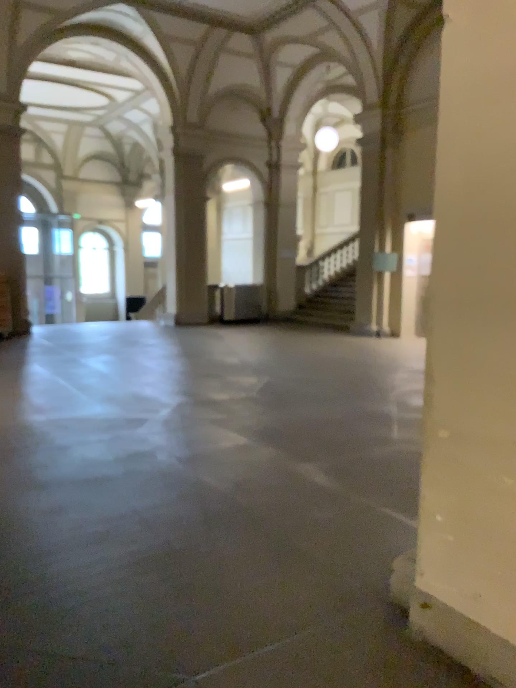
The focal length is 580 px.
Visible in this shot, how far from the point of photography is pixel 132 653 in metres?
2.33

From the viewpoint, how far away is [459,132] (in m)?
2.12

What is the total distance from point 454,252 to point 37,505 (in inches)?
117

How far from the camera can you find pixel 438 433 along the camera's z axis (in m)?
2.29

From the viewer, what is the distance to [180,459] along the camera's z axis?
456 cm

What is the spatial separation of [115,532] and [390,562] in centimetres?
154

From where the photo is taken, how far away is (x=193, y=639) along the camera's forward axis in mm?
2412

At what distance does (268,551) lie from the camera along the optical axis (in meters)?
3.16

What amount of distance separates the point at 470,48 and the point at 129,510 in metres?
3.05

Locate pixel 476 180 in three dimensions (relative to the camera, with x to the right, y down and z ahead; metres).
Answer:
(0.77, -0.58, 2.07)

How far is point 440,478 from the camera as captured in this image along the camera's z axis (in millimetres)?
2295

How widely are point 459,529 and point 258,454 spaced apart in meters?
2.60

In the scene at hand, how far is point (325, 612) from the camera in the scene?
2.60 metres

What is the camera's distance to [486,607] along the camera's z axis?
2150 millimetres

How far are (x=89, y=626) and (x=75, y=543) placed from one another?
2.57 ft

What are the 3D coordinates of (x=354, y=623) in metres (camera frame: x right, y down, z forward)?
(0.42, 1.22, 2.53)

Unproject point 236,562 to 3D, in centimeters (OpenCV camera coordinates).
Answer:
(-12, 115, 304)

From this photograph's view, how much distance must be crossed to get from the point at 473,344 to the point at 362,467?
2491mm
